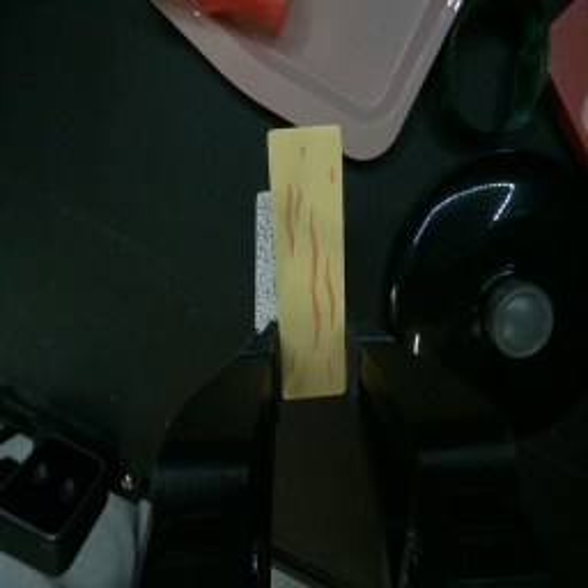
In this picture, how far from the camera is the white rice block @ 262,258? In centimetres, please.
19.4 centimetres.

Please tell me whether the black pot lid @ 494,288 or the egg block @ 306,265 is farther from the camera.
It's the black pot lid.

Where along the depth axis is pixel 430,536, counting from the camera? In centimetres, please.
6.9 centimetres.

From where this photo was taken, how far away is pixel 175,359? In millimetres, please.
I'd say 217 millimetres.

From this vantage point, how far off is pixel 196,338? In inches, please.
It's about 8.4 inches away.

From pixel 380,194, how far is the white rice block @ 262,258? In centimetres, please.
6.7 centimetres or so.

